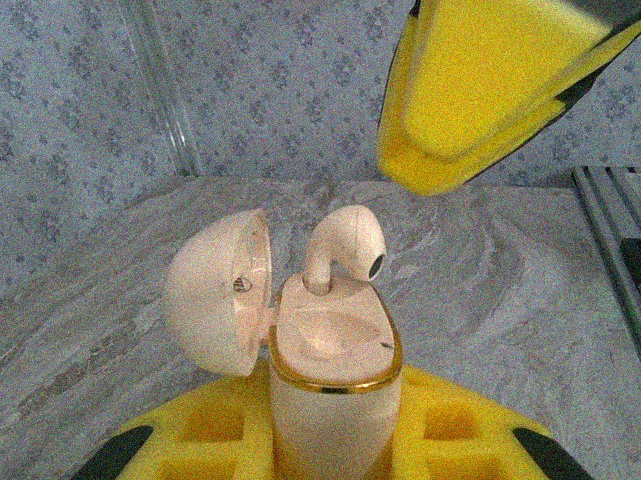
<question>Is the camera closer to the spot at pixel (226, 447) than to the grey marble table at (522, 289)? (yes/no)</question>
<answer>Yes.</answer>
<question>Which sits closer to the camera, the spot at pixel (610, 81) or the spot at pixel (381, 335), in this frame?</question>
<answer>spot at pixel (381, 335)</answer>
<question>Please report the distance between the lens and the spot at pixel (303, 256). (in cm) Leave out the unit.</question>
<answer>49.8</answer>
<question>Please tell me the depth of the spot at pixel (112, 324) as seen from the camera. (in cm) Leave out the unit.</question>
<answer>43.1</answer>
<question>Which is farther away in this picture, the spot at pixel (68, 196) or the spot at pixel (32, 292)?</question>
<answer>spot at pixel (68, 196)</answer>
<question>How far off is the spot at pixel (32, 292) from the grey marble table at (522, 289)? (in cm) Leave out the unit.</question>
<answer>59.1</answer>
